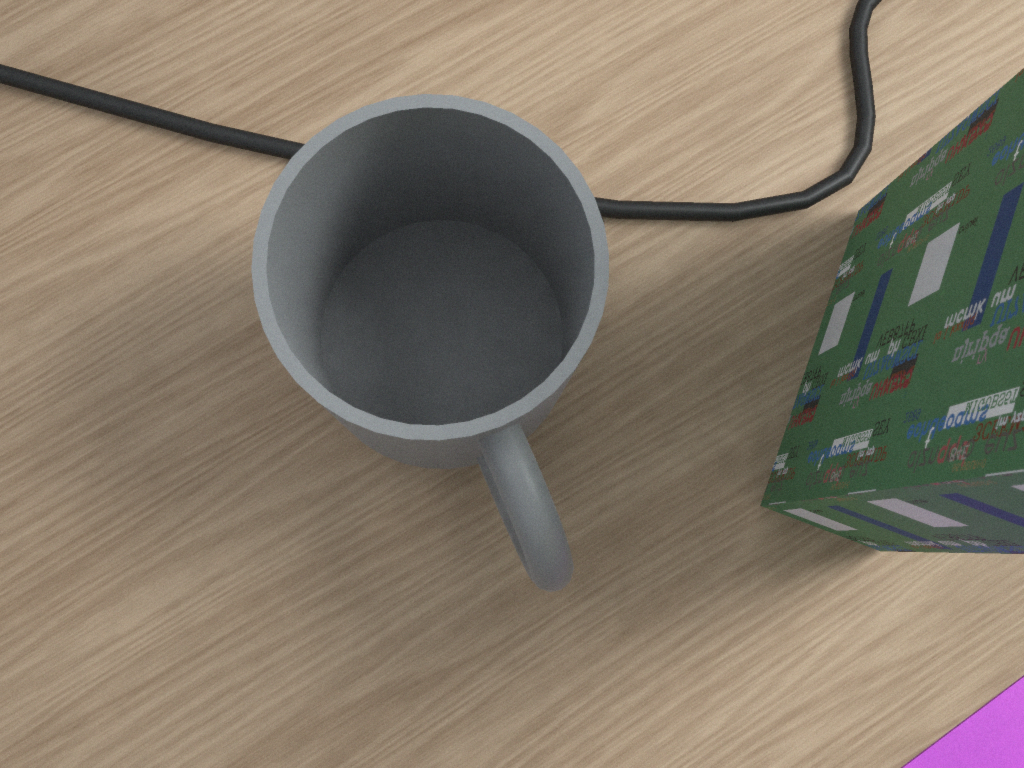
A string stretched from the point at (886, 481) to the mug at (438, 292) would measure 5 inches.
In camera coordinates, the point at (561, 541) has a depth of 9 inches.
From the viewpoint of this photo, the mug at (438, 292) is 11 inches away.
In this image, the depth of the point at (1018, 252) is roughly 7 inches.
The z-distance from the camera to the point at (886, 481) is 8 inches.
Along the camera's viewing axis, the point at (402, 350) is 11 inches out.
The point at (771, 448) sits 11 inches from the camera.
